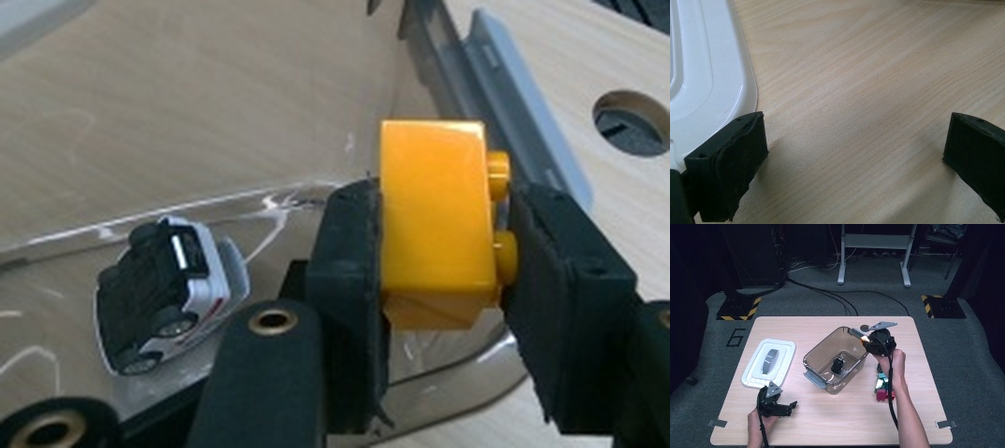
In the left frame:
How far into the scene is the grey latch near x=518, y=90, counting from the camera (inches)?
About 7.2 in.
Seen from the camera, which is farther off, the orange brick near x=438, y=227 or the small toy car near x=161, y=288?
the small toy car
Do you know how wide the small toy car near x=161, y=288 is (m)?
I'd estimate 0.045 m.
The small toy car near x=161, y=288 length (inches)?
close to 2.5 in
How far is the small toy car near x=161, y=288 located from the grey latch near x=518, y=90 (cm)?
They're about 14.3 cm apart.
